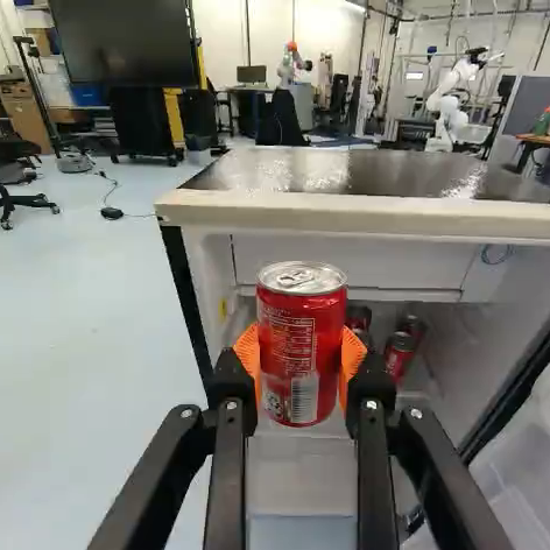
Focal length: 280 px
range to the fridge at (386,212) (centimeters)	26
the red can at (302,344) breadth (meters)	0.05
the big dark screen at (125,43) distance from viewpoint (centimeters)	296
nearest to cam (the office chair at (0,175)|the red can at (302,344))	red can
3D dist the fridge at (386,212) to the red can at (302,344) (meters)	0.17
